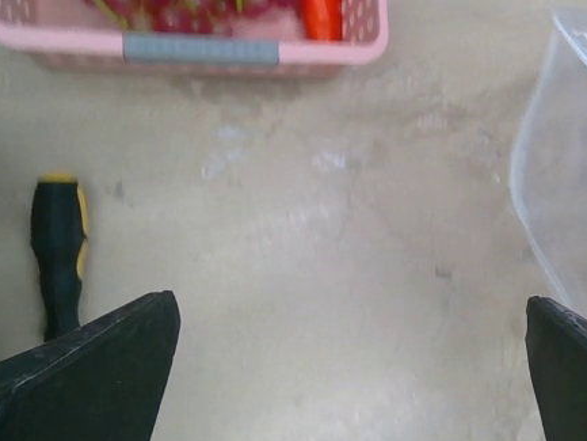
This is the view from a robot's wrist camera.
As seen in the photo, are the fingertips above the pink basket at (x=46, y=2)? No.
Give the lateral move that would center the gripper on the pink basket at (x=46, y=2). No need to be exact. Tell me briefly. Estimate: 20 centimetres to the left.
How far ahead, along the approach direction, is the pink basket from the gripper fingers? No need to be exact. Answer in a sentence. The pink basket is 25 centimetres ahead.
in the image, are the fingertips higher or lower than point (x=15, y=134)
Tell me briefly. The fingertips are lower in the image.
